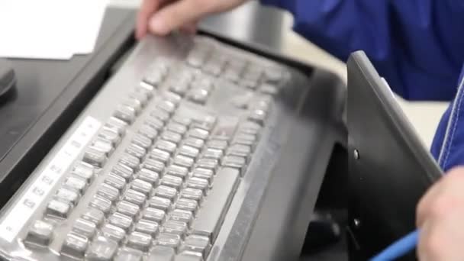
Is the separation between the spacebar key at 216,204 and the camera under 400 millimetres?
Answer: no
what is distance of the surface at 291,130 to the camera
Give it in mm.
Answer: 1121 millimetres
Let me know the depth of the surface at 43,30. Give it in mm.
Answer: 1198 millimetres
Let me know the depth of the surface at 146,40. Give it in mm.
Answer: 1199 millimetres
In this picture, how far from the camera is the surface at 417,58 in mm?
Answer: 1242 millimetres
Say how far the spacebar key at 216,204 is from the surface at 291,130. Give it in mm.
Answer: 201 millimetres
